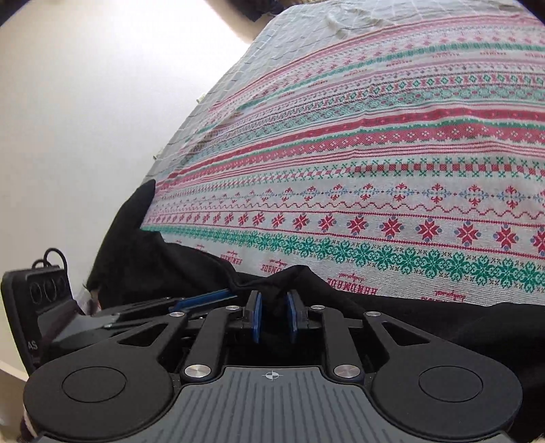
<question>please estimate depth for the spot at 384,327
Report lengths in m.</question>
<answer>Around 0.074 meters.</answer>
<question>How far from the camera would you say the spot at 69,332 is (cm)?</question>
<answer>Around 13.5 centimeters.</answer>
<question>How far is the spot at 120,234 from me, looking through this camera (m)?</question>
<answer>Around 0.537 meters.</answer>
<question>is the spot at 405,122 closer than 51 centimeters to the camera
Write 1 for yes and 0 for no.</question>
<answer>1</answer>
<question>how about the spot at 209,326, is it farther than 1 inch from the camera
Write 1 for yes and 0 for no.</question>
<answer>1</answer>
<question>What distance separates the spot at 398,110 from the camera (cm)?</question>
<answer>Around 22.1 centimeters.</answer>
